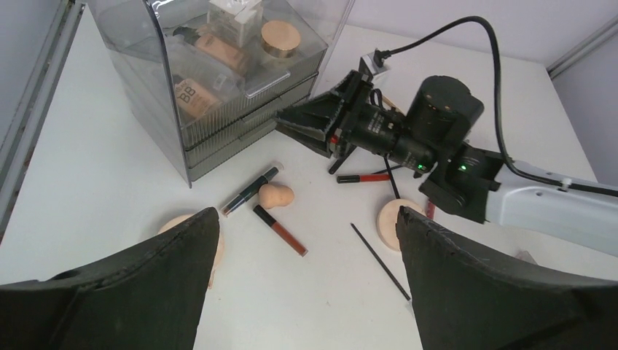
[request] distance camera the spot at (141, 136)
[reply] 19.1 inches
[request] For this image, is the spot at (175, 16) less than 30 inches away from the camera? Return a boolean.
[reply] true
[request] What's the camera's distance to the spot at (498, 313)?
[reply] 2.7 inches
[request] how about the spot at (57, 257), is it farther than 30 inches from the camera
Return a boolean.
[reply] false
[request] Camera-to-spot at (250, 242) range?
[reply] 18.3 inches
